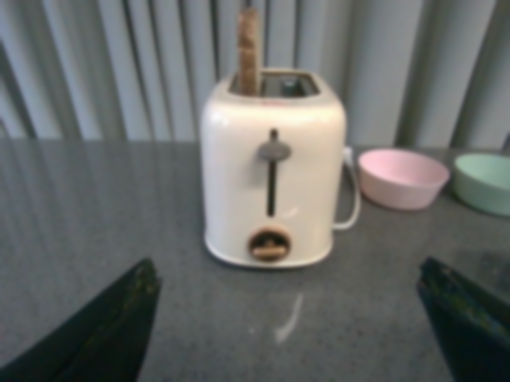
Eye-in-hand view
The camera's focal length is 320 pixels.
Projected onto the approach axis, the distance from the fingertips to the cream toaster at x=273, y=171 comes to 15.0cm.
